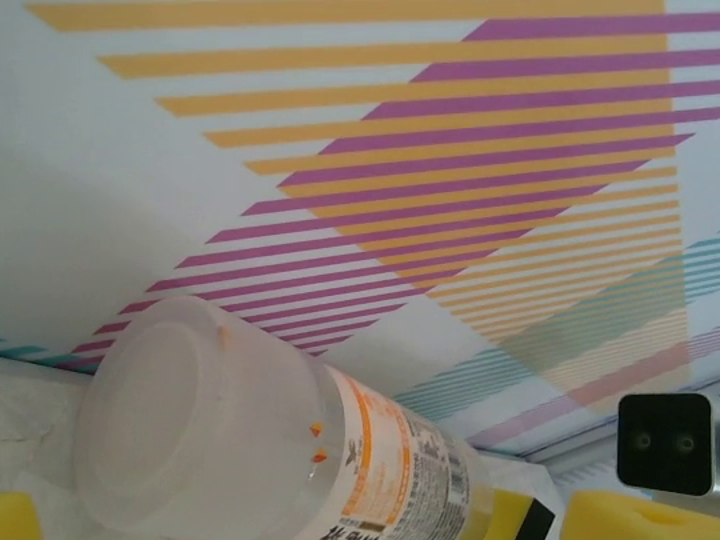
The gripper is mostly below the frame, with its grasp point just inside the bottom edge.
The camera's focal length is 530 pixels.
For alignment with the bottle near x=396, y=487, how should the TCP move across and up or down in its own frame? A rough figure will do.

right by 3cm / down by 4cm

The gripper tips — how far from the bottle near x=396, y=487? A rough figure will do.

roughly 7cm

